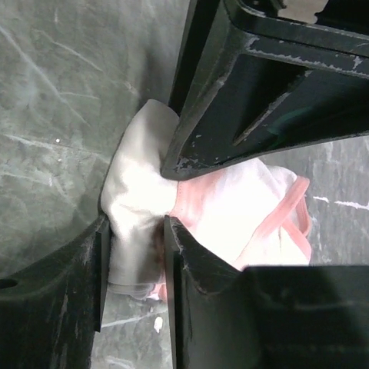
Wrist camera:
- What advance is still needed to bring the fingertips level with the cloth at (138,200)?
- 0.9 cm
